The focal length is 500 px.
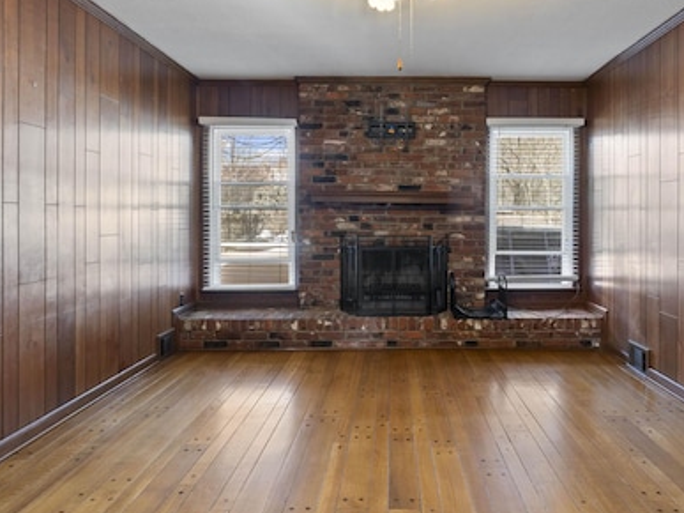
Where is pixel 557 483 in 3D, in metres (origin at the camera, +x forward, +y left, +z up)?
(2.22, -0.98, -1.02)

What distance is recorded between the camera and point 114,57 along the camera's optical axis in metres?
3.63

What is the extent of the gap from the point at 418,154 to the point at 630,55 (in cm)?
202

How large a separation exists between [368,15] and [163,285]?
281cm

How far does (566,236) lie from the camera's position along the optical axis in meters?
4.84

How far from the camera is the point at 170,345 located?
4.64 m

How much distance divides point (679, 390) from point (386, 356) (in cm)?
222

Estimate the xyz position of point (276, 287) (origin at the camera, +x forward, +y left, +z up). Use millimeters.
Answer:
(5167, 615, -292)

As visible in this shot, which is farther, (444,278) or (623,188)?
(444,278)

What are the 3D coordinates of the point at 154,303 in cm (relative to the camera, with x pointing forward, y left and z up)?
(441, 151, -37)

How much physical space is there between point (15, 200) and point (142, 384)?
1.64 meters

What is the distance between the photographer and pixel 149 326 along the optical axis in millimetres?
4331

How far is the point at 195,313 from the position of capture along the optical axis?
4886 millimetres

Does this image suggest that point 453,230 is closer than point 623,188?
No

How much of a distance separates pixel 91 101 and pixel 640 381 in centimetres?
427

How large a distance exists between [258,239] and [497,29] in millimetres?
3026

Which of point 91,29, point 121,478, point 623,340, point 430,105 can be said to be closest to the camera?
point 121,478

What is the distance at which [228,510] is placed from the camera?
2.20 metres

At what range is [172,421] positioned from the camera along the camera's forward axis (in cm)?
319

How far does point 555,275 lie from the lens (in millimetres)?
4859

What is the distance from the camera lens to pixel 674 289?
323 centimetres

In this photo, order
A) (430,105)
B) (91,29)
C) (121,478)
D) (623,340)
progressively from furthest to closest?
(430,105) → (623,340) → (91,29) → (121,478)

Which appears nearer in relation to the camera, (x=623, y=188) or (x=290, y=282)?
(x=623, y=188)
